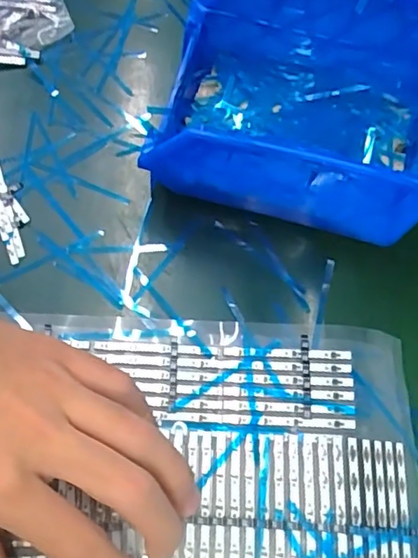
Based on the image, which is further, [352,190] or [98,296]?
[98,296]

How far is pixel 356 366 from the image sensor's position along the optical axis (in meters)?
0.27

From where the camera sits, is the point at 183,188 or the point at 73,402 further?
the point at 183,188

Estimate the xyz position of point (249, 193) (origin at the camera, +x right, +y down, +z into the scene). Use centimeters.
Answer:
(1.9, -4.2, 28.5)

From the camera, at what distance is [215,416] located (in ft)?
0.86

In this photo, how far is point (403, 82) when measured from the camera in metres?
0.31

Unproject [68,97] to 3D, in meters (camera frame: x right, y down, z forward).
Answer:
(-0.083, -0.104, 0.324)

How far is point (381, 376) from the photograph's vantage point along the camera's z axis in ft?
0.92

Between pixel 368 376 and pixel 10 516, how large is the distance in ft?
0.57

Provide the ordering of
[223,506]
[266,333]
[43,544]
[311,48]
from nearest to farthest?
[43,544]
[223,506]
[266,333]
[311,48]

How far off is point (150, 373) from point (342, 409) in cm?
9.1

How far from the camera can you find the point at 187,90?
12.27 inches

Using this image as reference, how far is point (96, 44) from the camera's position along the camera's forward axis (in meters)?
0.34

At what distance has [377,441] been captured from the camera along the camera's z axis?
0.26 meters

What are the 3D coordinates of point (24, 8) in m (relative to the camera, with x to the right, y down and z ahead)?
(-0.111, -0.161, 0.334)

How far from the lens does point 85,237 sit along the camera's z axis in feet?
0.96

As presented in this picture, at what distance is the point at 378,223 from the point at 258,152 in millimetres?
78

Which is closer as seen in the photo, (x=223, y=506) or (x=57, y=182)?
(x=223, y=506)

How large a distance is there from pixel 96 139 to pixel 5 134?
5.1 centimetres

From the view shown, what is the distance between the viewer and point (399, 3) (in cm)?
28.1

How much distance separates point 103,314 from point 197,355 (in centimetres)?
5.2

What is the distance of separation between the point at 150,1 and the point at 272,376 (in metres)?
0.24

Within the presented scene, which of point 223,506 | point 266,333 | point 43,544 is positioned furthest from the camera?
point 266,333
